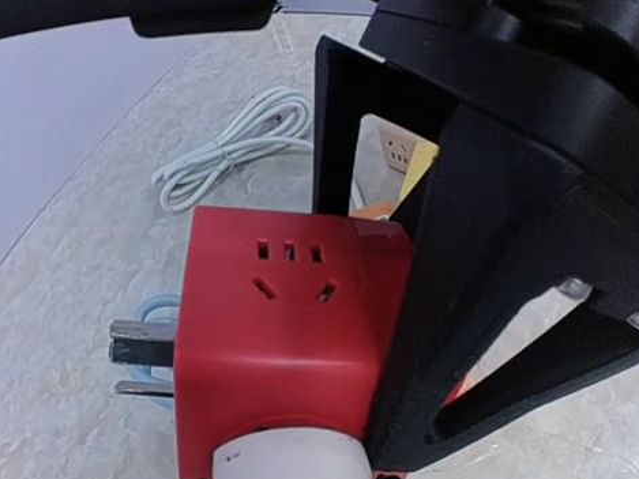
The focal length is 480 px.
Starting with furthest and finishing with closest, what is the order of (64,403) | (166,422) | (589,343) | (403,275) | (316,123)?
(64,403), (166,422), (316,123), (403,275), (589,343)

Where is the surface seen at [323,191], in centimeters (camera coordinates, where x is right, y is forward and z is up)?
(0.1, 13.4, 1.3)

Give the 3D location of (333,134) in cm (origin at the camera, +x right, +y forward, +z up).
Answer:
(0.4, 12.7, 2.8)

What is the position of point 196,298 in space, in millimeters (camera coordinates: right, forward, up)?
(-24, 94, -12)

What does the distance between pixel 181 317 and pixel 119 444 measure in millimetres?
306

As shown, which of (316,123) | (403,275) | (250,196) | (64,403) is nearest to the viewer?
(403,275)

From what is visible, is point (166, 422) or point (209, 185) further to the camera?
point (209, 185)

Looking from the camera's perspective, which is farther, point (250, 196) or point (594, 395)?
point (250, 196)

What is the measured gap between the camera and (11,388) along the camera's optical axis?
38.3 cm

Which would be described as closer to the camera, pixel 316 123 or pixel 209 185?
pixel 316 123

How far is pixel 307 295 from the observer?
0.099 meters

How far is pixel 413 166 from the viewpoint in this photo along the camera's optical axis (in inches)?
13.49

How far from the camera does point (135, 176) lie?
1.700ft

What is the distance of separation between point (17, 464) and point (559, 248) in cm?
45.0

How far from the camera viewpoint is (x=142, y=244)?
448mm

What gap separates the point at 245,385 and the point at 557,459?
10.11 inches

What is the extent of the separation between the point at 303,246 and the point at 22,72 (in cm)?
52.3

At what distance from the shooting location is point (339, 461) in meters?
0.083

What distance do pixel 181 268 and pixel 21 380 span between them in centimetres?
19.7

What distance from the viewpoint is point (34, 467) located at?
1.072ft

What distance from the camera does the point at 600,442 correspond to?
0.816ft

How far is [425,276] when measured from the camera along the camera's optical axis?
6.8 centimetres

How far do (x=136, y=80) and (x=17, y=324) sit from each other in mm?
363
